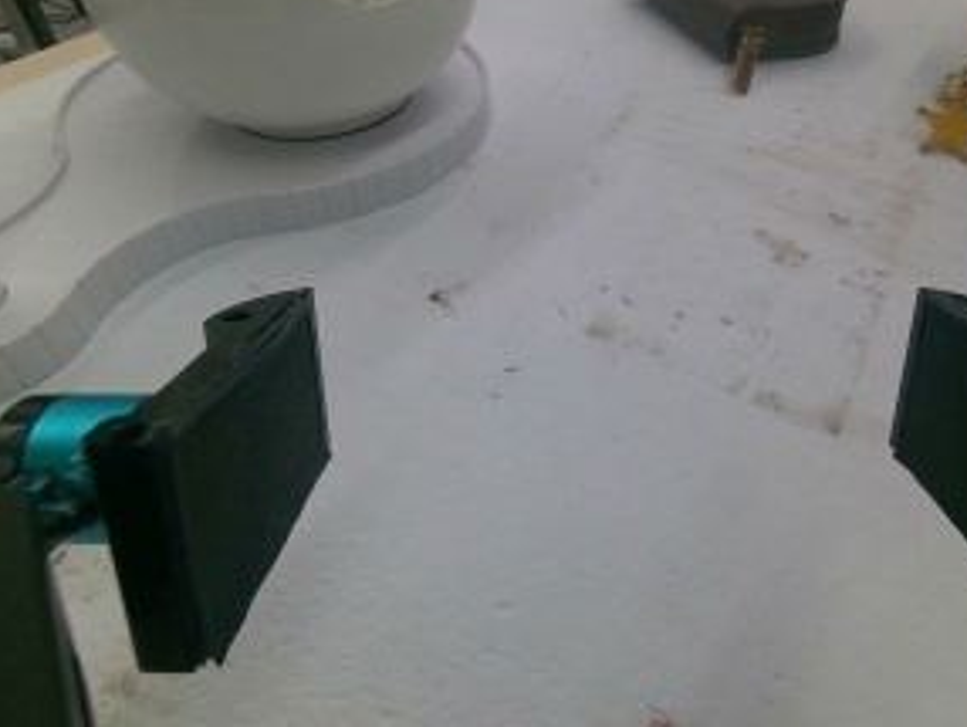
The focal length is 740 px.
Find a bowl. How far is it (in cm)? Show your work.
Pixel: (289, 18)
Endpoints: (99, 27), (464, 27)
Apparent size = 464 - 99 = 365 px
Physical size ≈ 11.5 cm
Distance from the camera = focal length * physical size / apparent size = 740 * 11.5 / 365 = 23.3 cm
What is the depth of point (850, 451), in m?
0.188
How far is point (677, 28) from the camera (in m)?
0.399
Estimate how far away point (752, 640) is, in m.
0.151
